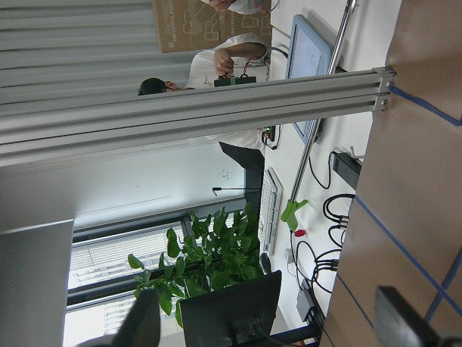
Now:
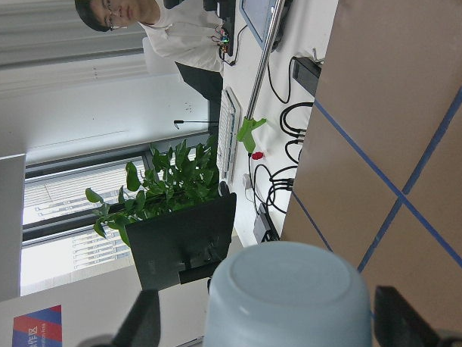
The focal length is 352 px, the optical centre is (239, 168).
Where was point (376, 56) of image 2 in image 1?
[409, 169]
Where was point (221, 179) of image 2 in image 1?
[263, 251]
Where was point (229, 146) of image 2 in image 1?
[271, 221]
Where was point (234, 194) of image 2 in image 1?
[279, 272]
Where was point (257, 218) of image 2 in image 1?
[300, 293]
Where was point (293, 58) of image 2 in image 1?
[333, 153]
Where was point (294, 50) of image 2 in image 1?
[333, 145]
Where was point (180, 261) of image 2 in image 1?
[226, 335]
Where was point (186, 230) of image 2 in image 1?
[234, 306]
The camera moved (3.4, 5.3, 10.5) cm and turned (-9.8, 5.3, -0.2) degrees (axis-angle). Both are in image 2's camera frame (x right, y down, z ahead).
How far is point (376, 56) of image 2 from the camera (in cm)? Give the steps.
Same point in image 1: (409, 169)
Lens distortion: small
Corrected for the turn = (409, 169) rotated by (9.8, -5.3, 0.2) degrees = (373, 110)
Disparity in y = 110 − 56 = 54 px
Pixels from centre = 110 − 168 = -58 px
Depth = (focal length × move down − pixels from centre × move ahead) / disparity = (352 × 5.3 − (-58) × 10.5) / 54 = (1865.6 − (-609)) / 54 = 2474.6 / 54 = 45.8 cm
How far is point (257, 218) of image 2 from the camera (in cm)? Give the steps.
Same point in image 1: (300, 293)
Lens distortion: small
Corrected for the turn = (300, 293) rotated by (9.8, -5.3, 0.2) degrees = (265, 228)
Disparity in y = 228 − 218 = 10 px
Pixels from centre = 228 − 168 = 60 px
Depth = (focal length × move down − pixels from centre × move ahead) / disparity = (352 × 5.3 − 60 × 10.5) / 10 = (1865.6 − 630) / 10 = 1235.6 / 10 = 123.6 cm
